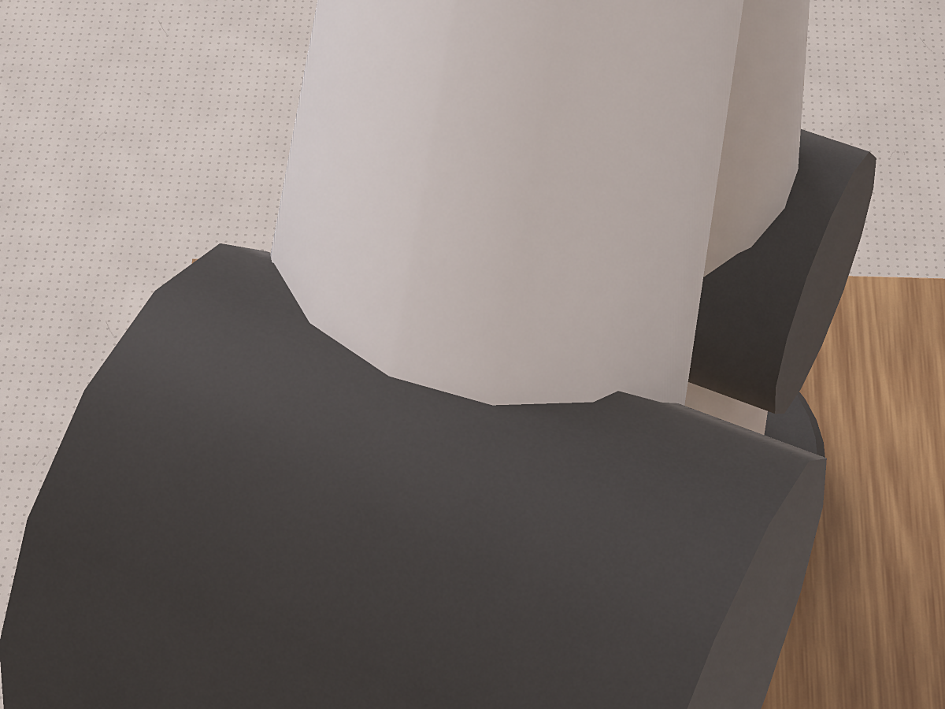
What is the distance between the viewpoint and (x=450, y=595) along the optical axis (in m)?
0.373

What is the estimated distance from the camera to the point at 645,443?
1.281 ft

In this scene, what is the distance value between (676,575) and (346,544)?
0.177 feet

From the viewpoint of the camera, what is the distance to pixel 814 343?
0.904 meters

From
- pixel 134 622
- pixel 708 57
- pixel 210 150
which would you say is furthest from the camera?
pixel 210 150

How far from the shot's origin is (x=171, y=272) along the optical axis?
2.154 metres

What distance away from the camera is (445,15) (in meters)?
0.408

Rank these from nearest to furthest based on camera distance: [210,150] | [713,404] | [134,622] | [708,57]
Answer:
1. [134,622]
2. [708,57]
3. [713,404]
4. [210,150]

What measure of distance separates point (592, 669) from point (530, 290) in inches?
2.72

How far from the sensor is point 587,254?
403 millimetres

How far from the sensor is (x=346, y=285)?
404mm

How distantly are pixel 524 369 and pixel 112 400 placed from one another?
0.070 meters

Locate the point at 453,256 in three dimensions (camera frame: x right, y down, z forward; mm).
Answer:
(-3, -17, 399)

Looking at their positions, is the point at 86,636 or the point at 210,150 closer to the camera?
the point at 86,636

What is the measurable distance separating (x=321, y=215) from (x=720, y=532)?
93mm

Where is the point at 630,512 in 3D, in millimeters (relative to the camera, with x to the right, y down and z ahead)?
(26, 26, 377)

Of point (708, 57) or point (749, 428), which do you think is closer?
point (708, 57)

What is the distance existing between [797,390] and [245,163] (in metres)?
1.385

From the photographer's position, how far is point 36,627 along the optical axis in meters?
0.393

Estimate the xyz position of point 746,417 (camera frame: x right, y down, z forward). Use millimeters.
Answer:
(111, 26, 942)

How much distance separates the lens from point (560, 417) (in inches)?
15.47

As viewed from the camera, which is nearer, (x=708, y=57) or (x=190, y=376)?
(x=190, y=376)

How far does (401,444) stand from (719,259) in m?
0.462
